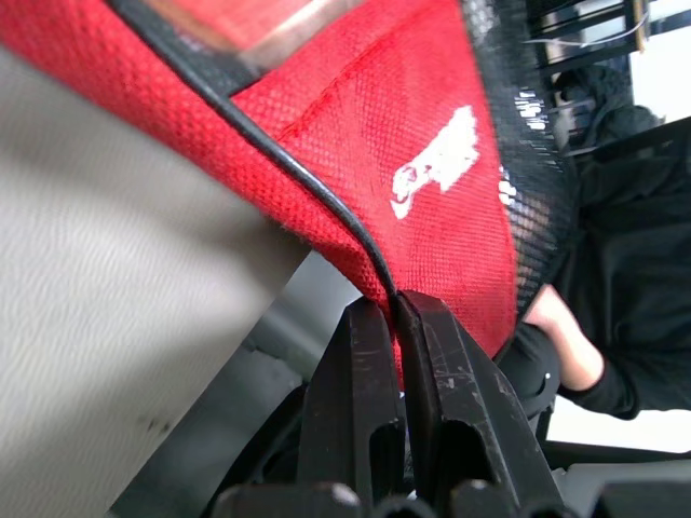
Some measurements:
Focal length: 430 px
**Question:** In this picture, how far from the camera is pixel (219, 116)? Use millimeters. Leave out the unit.
**Answer:** 63

**Question:** Is the distance from the camera to pixel (354, 122) smaller than the distance from the camera to pixel (211, 118)?
**Answer:** No

**Question:** I'd like the distance from the camera to pixel (18, 232). Use millimeters. Leave out the unit.
**Answer:** 71

**Question:** Is pixel (486, 174) or is pixel (8, 219) the farther one from the camera?
**Answer:** pixel (486, 174)

**Question:** Quick one: depth of pixel (79, 428)? Use millimeters. Leave out the unit.
**Answer:** 80

**Question:** Checking: how far is pixel (79, 428) from pixel (211, 118)? Use millimeters. Leave out the unit.
**Answer:** 64

**Question:** Give the 3D distance separating pixel (354, 122) and pixel (219, 116). Use millimeters. Leave out the unit.
**Answer:** 38

